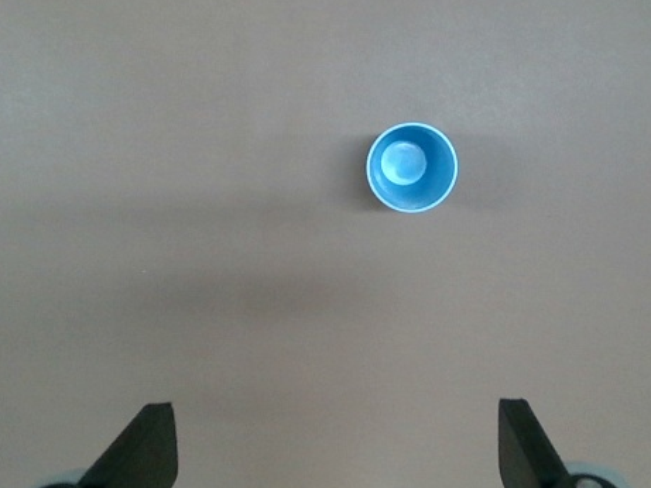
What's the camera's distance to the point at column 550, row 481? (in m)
0.112
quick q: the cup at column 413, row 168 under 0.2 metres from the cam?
nope
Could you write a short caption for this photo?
A lone object sits on a plain surface in front of an open gripper.
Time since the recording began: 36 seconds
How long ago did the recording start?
36 seconds ago
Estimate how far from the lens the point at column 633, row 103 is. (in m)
0.534
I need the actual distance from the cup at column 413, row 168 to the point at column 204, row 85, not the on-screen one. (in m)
0.234
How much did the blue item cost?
Can't tell from the photo.
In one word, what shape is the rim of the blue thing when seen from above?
Circular
